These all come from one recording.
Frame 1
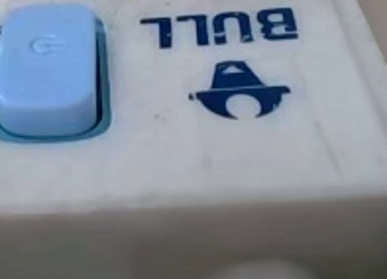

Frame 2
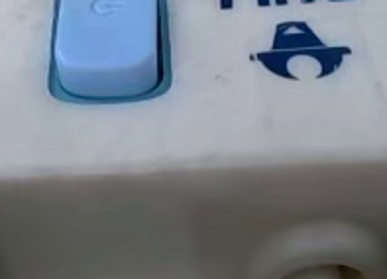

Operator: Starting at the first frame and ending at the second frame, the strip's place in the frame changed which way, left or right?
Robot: Right.
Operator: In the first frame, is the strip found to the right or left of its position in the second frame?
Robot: Left.
